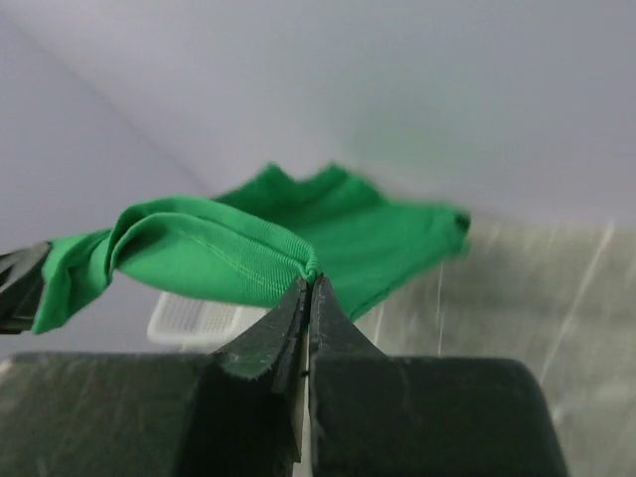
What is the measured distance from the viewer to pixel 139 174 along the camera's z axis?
862 mm

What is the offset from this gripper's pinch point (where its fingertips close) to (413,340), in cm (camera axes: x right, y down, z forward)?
(14.2, 14.3, 45.8)

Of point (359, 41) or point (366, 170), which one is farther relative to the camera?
point (366, 170)

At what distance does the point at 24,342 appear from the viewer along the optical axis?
70.3 centimetres

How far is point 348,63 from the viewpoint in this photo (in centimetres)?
47.3

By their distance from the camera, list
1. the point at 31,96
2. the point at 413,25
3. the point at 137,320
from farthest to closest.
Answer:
the point at 137,320 → the point at 31,96 → the point at 413,25

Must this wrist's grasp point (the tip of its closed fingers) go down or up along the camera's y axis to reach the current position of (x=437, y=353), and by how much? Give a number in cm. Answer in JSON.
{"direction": "down", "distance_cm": 15.4}

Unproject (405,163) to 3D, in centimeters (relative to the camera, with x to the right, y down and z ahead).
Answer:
(12.1, -11.1, 59.4)

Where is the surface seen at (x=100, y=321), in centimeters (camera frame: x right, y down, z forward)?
(-46.6, 17.5, 80.0)

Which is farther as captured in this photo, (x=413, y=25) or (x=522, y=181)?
(x=522, y=181)

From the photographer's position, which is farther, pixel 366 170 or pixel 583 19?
pixel 366 170

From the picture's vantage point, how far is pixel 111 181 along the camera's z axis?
2.680 feet

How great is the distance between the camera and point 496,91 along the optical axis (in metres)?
0.43

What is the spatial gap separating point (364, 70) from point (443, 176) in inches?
8.10

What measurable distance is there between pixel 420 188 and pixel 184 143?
49.8cm

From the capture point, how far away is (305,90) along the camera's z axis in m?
0.54

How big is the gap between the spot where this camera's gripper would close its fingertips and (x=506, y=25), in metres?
0.35

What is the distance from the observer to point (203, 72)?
590 mm

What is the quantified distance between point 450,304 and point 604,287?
203 millimetres

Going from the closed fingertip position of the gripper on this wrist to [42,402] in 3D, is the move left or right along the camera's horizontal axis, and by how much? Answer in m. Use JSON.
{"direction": "left", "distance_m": 0.018}

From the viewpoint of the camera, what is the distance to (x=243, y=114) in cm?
64.5

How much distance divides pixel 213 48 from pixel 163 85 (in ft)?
0.56

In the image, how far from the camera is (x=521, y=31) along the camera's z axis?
0.37 m

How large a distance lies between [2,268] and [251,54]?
37.5 cm

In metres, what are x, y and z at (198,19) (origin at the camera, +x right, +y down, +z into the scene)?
(-0.166, -0.283, 0.503)

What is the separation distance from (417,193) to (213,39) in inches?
15.05

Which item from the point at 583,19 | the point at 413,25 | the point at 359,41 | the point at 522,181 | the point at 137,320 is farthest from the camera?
the point at 137,320
